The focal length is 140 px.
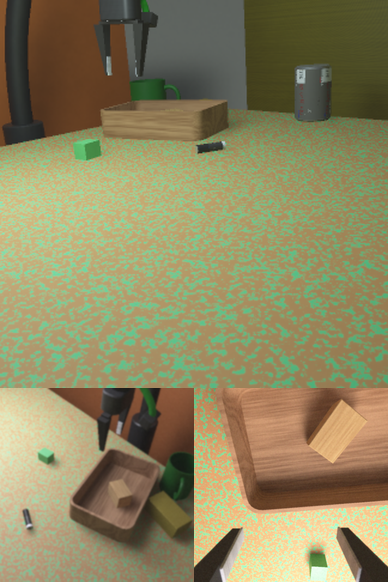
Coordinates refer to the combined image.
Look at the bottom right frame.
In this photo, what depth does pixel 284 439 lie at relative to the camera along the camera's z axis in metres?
0.20

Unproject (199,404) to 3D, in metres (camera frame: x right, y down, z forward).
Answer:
(-0.121, -0.105, 0.186)

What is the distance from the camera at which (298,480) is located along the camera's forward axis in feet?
0.71

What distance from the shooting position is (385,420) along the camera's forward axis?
182mm

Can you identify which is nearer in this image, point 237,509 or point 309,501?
point 309,501

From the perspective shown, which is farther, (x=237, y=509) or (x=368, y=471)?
(x=237, y=509)

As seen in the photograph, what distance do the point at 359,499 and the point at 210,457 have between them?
21.5cm

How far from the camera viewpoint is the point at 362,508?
23.2 centimetres

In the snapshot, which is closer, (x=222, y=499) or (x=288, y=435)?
(x=288, y=435)

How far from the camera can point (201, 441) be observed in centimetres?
20.3

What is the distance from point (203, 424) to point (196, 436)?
0.070 feet

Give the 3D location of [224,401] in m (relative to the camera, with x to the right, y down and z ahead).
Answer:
(-0.065, -0.082, 0.139)

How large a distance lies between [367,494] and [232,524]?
221mm

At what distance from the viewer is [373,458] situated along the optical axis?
20.0 centimetres

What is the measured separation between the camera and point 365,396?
6.83 inches

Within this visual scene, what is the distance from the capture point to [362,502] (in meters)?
0.17

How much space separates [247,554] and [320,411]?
10.96 inches
